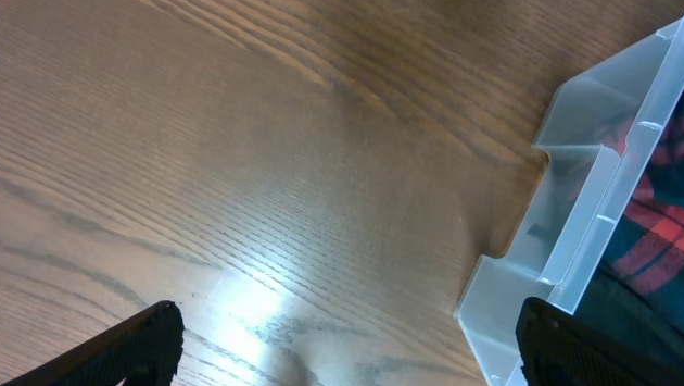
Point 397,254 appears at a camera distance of 31.0 centimetres.
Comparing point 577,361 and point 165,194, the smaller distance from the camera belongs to point 577,361.
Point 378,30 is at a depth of 29.3 centimetres.
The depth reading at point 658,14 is 29.4 centimetres.
